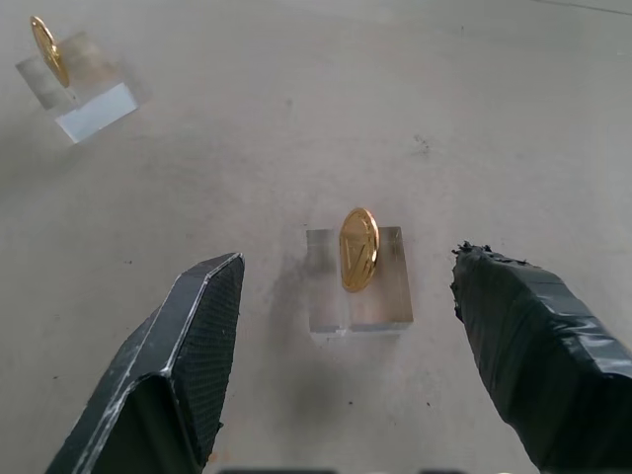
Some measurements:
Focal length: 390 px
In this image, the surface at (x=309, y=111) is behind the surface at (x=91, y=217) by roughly 0.026 meters.
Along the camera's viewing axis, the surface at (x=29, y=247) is 0.137 meters out.
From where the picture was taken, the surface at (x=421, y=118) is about 0.167 meters away.
